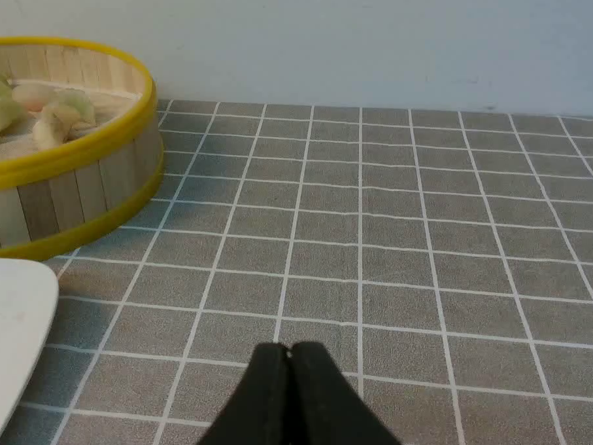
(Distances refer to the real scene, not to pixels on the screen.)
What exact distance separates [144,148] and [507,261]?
0.254m

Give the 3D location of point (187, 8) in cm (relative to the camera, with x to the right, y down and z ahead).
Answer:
(-10.0, -19.6, 54.1)

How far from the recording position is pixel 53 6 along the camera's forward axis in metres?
0.546

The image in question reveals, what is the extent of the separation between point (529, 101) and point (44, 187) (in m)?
0.447

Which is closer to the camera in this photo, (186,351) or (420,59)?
(186,351)

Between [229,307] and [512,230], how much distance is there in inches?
8.13

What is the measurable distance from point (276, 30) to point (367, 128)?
0.124 metres

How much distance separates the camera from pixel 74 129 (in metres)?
0.419

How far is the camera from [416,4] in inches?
20.92

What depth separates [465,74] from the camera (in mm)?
567

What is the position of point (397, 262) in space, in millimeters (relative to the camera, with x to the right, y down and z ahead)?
(64, 26, 384)

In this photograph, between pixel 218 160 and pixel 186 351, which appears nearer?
pixel 186 351

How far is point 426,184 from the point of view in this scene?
466 mm

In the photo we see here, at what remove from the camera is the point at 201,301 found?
346mm

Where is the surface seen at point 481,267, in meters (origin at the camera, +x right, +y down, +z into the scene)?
(0.117, 0.028, 0.384)

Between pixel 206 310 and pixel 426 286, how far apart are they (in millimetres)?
134

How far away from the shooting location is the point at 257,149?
0.504m

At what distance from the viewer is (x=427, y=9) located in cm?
53.3

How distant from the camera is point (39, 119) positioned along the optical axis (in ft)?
1.310

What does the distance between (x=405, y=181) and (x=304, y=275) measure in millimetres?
143
